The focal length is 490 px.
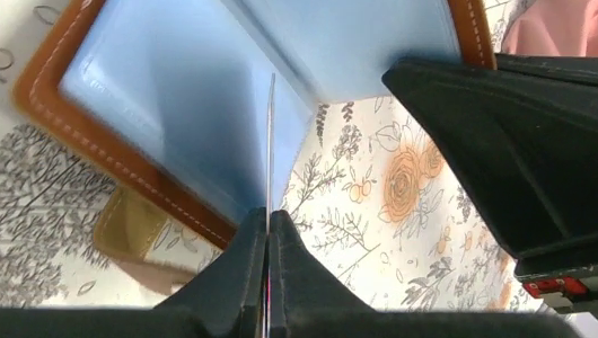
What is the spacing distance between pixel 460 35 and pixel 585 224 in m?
0.07

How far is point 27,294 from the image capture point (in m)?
0.14

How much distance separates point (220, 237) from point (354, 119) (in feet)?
0.36

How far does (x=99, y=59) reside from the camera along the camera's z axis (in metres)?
0.12

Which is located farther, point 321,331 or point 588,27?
point 588,27

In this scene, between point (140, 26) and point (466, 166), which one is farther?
point (466, 166)

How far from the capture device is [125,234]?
154 mm

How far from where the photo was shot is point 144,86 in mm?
132

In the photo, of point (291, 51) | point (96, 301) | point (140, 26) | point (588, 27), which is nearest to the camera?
point (140, 26)

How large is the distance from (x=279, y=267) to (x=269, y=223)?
0.03m

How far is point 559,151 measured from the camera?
15.2 centimetres

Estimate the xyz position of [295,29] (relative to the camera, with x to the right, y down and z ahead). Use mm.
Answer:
(-2, -48, 167)

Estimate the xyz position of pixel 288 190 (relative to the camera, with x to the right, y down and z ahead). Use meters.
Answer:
(-0.005, 0.009, 0.213)

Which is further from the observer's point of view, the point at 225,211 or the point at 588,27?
the point at 588,27

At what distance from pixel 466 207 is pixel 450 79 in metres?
0.23

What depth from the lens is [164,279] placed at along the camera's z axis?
0.16 m

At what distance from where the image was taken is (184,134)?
0.14m

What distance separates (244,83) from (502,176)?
3.73 inches

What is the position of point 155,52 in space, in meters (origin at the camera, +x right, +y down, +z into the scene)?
(-0.041, -0.033, 0.134)

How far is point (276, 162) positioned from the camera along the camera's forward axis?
0.593 feet

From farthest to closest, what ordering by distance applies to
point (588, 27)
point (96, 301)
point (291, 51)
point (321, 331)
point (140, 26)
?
point (588, 27) > point (291, 51) > point (96, 301) > point (140, 26) > point (321, 331)

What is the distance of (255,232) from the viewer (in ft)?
0.39

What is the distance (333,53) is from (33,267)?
119mm
